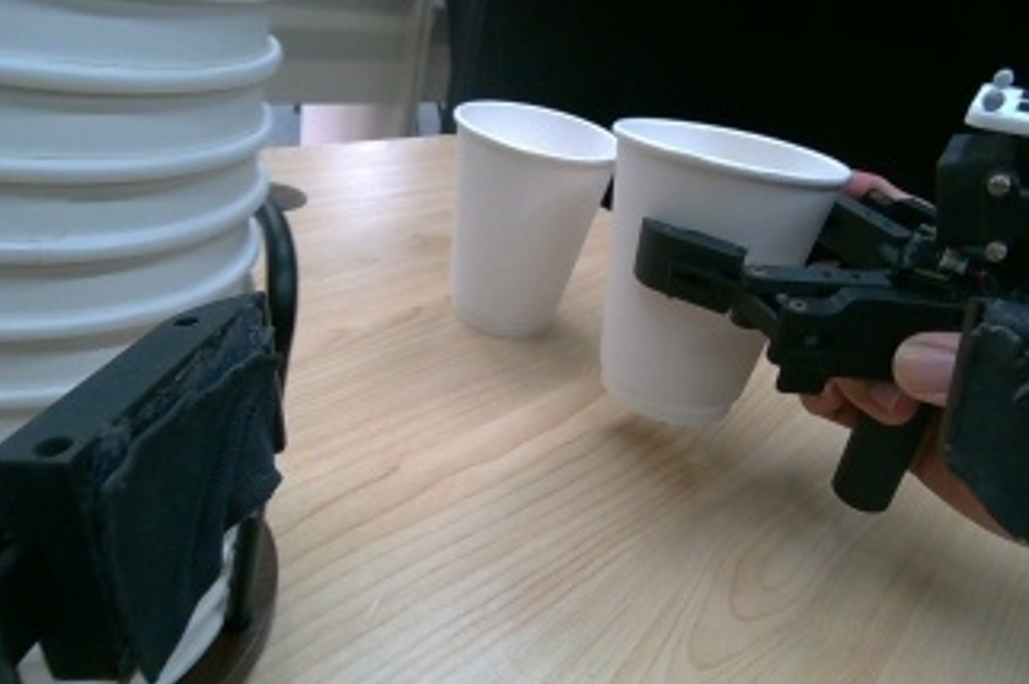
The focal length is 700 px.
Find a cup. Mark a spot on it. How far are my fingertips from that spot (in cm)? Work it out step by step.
Where the fingertips would meet: at (602, 350), depth ≈ 11.2 cm
Cup: at (538, 158), depth ≈ 32.3 cm
Ahead = object depth - fingertip depth = 32.3 - 11.2 = 21.1 cm
Right of the fingertips ≈ -0.9 cm
Down from the fingertips ≈ -7.7 cm
Distance = sqrt(ahead^2 + right^2 + down^2) = sqrt(21.1^2 + (-0.9)^2 + (-7.7)^2) = 22.5 cm
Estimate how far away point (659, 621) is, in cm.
24.3
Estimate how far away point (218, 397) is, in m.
0.077
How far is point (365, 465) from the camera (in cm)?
27.8
